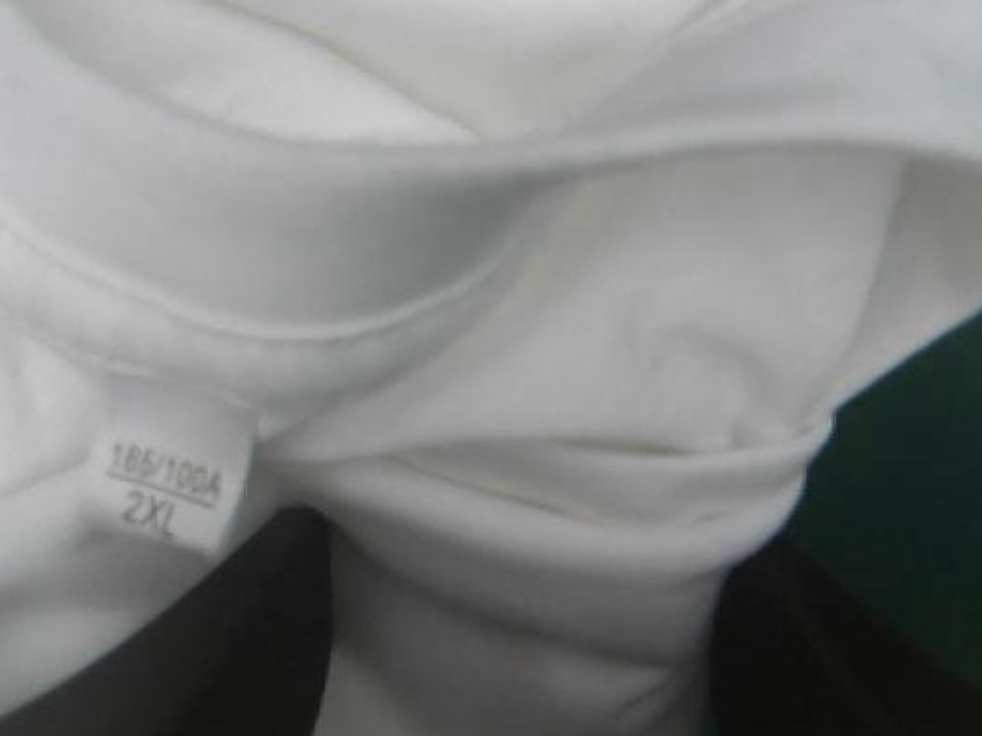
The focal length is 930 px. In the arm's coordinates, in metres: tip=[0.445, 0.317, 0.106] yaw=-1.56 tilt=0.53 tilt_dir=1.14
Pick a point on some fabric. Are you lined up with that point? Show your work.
Fabric: pixel (544, 227)
Spot straight below the gripper: (518, 578)
Offset right in the picture ≈ 0.005 m
Offset up in the picture ≈ 0.046 m
Picture right, in the arm's axes = (cos(yaw), sin(yaw)) = (cos(-1.56), sin(-1.56)) = (0.011, -1.000)
Picture up, in the arm's axes = (-sin(yaw), cos(yaw)) = (1.000, 0.011)
Move = offset right × picture right + offset up × picture up = 0.005 × (0.011, -1.000) + 0.046 × (1.000, 0.011) = (0.046, -0.004) m
New position = tip + move = (0.445, 0.317) + (0.046, -0.004) = (0.491, 0.313) m
Length of the move = √(0.046² + (-0.004)²) = 0.046 m
Lined up (within 0.02 m)? 0.046 ≥ 0.02, so no
